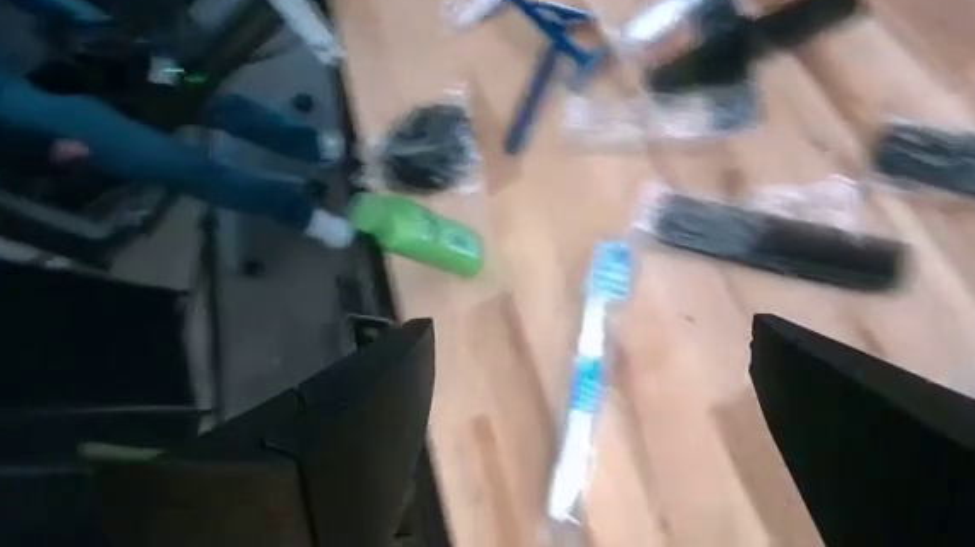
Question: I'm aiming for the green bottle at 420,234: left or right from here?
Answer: left

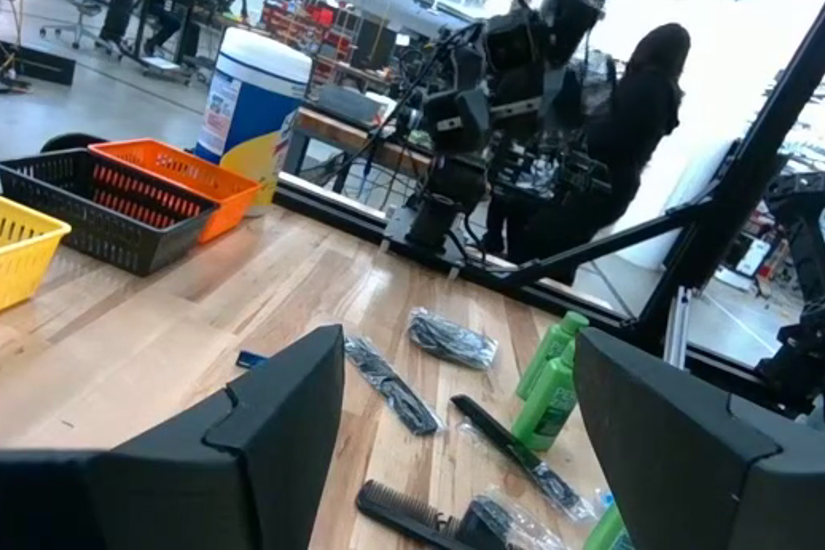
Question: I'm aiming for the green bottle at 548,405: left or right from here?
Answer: right

